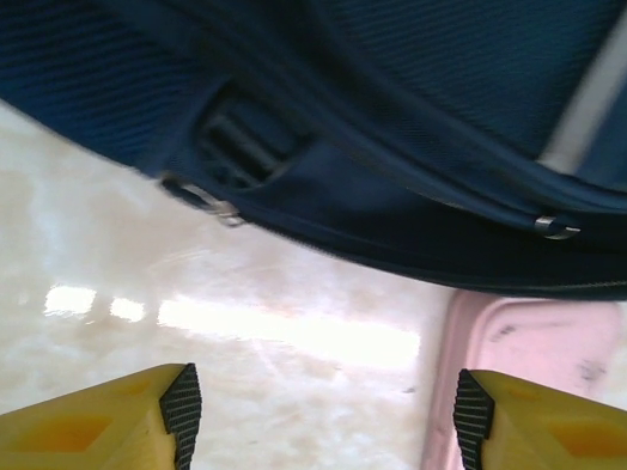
### What's the z-distance of the spot at <422, 254> from the camera? (Unit: centimeters) Round it. Return JSON.
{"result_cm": 18}

### what depth is the spot at <418, 323> at
(Unit: centimeters) Round it. Return JSON.
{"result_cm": 25}

### If I'm looking through this camera, how far away is the spot at <359, 52>? (Unit: centimeters) Round it. Return JSON.
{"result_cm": 12}

